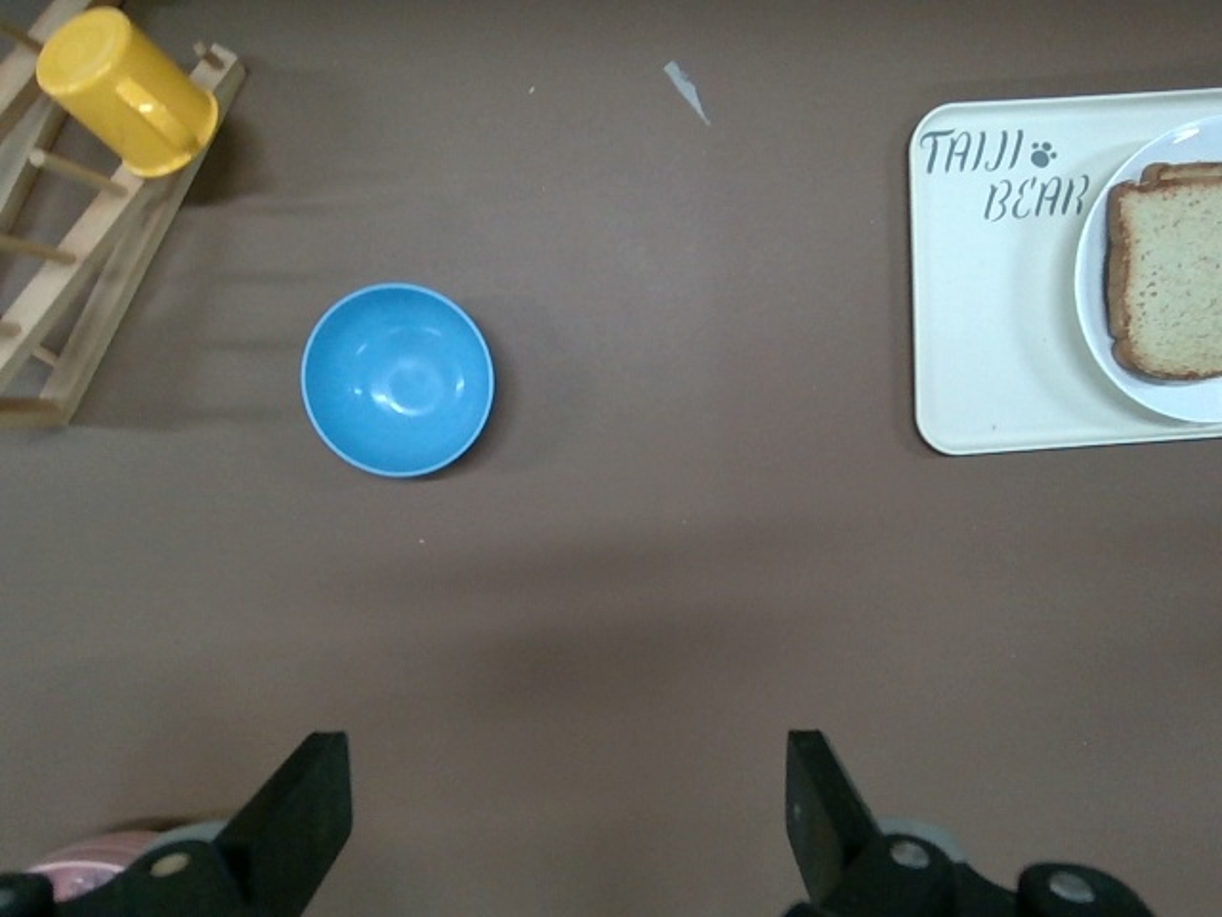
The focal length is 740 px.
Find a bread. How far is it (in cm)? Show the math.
Position in the image: (1165, 220)
Edge pixels: (1163, 167), (1163, 379)
Apparent size = 379 - 167 = 212 px
Physical size ~ 15.2 cm
Depth = focal length * physical size / apparent size = 740 * 15.2 / 212 = 53.1 cm
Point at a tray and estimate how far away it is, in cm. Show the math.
Position in the image: (1007, 176)
Edge pixels: (1064, 97), (1073, 447)
Apparent size = sqrt((1073 - 1064)**2 + (447 - 97)**2) = 350 px
Physical size ~ 26.8 cm
Depth = focal length * physical size / apparent size = 740 * 26.8 / 350 = 56.7 cm
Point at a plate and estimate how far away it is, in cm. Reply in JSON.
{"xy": [1194, 402], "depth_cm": 58.3}
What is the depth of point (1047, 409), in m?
0.581
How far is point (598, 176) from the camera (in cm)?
55.4
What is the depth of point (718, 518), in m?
0.582
